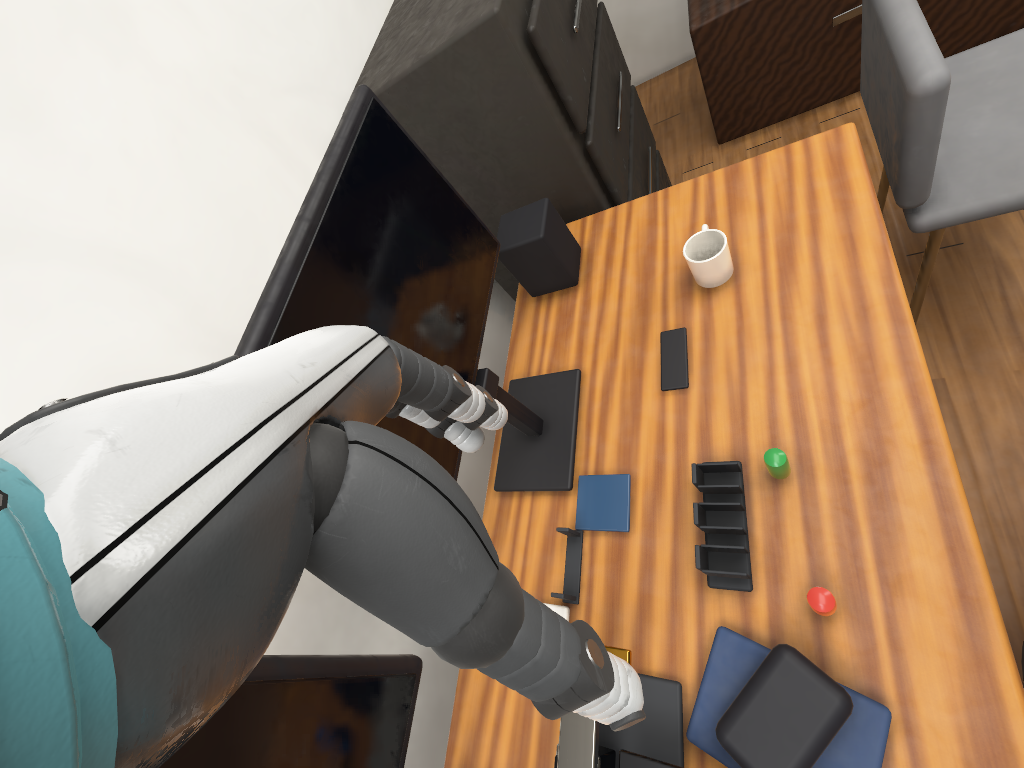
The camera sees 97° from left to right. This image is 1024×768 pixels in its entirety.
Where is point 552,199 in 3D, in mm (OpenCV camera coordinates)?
(106, -485, 1199)

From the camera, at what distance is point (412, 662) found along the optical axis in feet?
1.91

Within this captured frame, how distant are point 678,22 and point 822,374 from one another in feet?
7.78

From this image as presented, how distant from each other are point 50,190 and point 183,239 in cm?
18.0

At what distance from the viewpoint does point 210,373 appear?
0.264 ft

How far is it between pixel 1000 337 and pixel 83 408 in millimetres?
1773

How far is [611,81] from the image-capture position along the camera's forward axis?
51.59 inches

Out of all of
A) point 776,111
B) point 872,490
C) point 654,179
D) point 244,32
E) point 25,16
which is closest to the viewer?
point 872,490

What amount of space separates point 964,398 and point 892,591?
971mm

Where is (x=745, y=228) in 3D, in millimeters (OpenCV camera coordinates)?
(463, -309, 906)

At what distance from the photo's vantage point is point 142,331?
77.7 centimetres

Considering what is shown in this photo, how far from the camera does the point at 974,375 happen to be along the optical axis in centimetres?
120.1

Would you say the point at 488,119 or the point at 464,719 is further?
the point at 488,119

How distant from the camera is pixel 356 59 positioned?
50.59 inches

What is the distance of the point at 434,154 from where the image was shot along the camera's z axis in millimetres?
1123

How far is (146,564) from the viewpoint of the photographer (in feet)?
0.16

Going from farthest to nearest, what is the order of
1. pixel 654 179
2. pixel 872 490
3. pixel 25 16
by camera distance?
pixel 654 179 > pixel 25 16 > pixel 872 490

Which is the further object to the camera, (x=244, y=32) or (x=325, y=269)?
(x=244, y=32)

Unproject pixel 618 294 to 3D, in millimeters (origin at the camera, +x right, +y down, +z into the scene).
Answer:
(235, -198, 1008)

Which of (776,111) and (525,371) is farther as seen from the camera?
(776,111)

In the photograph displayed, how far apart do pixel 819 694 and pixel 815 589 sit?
0.365 feet

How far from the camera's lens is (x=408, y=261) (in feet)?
2.19

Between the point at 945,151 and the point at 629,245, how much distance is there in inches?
28.51
